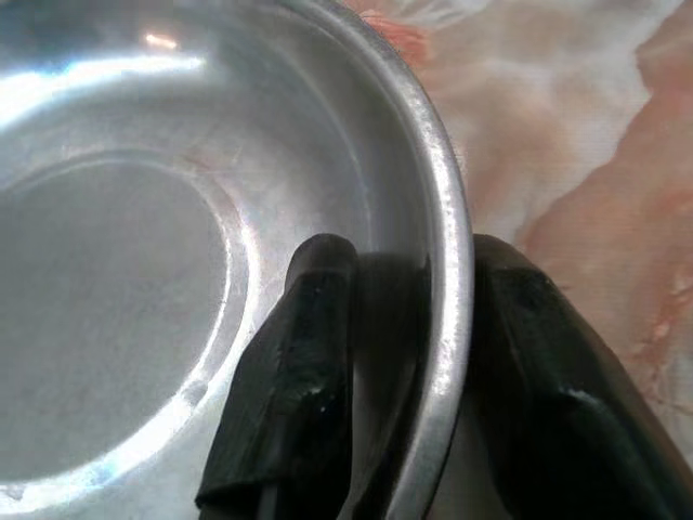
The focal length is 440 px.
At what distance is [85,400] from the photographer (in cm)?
10.4

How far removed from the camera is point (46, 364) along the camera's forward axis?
0.108 meters

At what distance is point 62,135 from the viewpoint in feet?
0.460

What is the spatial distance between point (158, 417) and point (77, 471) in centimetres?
2.0

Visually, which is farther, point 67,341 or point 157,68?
point 157,68

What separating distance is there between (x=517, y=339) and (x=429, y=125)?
0.139 ft

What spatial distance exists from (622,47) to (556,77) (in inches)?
0.81

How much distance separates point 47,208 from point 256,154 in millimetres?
65

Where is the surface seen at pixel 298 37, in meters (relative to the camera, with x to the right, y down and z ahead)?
(-0.011, -0.055, 0.109)

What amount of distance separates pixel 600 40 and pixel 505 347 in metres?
0.115

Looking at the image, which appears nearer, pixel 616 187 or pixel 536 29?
pixel 616 187

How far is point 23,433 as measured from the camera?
0.100 m

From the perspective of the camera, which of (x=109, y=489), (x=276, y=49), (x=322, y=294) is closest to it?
(x=322, y=294)

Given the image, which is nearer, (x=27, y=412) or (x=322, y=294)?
(x=322, y=294)

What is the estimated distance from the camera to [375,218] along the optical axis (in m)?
0.102

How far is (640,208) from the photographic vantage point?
10.2 centimetres

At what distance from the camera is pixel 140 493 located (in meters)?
0.092

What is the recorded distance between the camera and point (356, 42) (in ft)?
0.309

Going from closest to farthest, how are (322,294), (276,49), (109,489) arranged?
1. (322,294)
2. (109,489)
3. (276,49)

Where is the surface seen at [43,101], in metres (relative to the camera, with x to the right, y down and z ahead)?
(-0.097, -0.050, 0.141)

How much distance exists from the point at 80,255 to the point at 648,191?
149mm

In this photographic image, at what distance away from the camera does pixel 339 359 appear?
0.199 ft

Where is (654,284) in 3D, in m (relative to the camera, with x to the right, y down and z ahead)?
(0.067, 0.006, 0.093)
